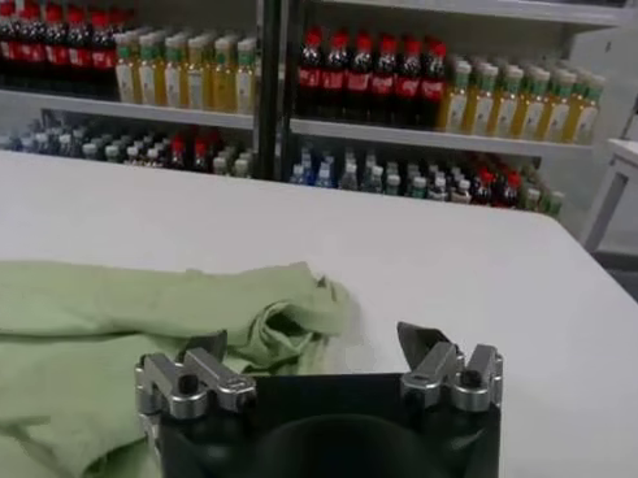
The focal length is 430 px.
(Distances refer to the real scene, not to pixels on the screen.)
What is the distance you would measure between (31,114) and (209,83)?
75.8 centimetres

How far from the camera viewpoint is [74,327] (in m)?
0.330

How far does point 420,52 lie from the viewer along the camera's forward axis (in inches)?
48.50

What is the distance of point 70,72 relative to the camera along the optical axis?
49.94 inches

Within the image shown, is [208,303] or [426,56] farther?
[426,56]

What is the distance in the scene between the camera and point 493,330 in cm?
38.3

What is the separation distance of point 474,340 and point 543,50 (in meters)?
1.433

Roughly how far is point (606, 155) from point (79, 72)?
155.1 cm

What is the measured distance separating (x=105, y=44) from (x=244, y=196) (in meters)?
0.994

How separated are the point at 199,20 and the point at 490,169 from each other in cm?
110.3

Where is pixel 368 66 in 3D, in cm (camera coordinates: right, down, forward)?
(14.0, -49.1, 123.8)

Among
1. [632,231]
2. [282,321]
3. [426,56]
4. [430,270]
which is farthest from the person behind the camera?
[632,231]

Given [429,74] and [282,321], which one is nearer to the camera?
[282,321]

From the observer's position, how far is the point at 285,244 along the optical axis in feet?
1.566

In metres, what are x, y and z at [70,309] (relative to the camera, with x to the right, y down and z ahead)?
(-0.205, 0.058, 0.343)

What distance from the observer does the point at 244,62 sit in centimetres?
124.3

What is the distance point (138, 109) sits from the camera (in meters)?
1.261

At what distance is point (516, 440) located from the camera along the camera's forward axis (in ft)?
0.933

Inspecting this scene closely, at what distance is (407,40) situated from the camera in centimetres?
124.1

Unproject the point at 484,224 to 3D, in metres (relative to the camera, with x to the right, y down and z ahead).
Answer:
(0.213, -0.019, 0.563)

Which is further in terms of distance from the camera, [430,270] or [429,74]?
[429,74]

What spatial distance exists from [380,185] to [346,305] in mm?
1002

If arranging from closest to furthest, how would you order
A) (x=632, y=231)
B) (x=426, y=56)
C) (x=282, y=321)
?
1. (x=282, y=321)
2. (x=426, y=56)
3. (x=632, y=231)
